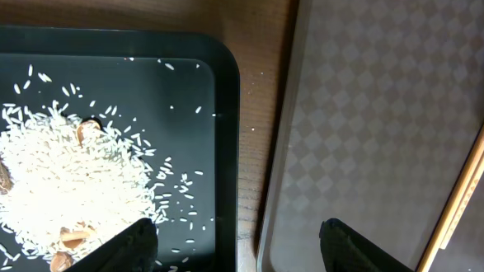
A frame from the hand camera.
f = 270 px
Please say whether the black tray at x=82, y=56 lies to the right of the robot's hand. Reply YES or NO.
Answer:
NO.
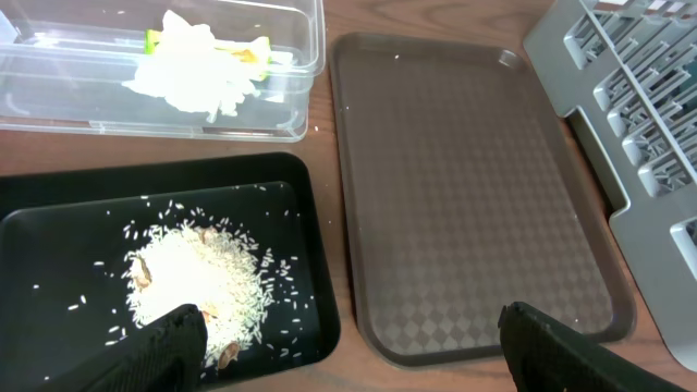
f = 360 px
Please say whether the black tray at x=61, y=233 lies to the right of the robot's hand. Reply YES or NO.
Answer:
NO.
